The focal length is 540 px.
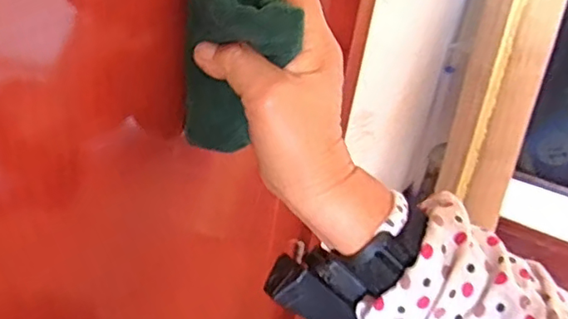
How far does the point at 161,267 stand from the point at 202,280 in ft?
0.286

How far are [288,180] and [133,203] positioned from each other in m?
0.778

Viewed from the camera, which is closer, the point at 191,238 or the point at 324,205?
the point at 324,205

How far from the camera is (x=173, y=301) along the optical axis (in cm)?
101.4

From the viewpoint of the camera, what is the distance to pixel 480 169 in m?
1.210

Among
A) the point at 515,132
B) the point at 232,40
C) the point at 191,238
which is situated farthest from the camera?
the point at 515,132

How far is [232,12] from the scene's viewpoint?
29.0cm

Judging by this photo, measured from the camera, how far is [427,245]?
324 millimetres

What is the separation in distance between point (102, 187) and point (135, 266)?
167 mm

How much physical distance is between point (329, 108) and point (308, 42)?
39 mm

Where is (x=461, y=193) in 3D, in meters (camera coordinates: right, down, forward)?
(0.360, 0.074, 1.258)

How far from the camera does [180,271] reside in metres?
1.060

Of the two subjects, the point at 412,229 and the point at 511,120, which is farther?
the point at 511,120

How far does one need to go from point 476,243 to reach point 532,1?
896 millimetres

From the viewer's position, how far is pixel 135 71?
13.49 inches

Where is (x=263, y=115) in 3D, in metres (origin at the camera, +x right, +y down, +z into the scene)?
(-0.014, -0.024, 0.308)

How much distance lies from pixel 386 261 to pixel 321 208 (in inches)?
1.86

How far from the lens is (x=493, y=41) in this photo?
45.38 inches

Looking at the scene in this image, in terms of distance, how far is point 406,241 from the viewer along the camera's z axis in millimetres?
329

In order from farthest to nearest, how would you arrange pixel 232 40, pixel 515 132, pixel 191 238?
pixel 515 132, pixel 191 238, pixel 232 40

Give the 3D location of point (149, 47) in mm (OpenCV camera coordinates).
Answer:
(-86, -71, 336)

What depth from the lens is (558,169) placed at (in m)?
1.308

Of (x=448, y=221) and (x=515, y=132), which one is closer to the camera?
(x=448, y=221)
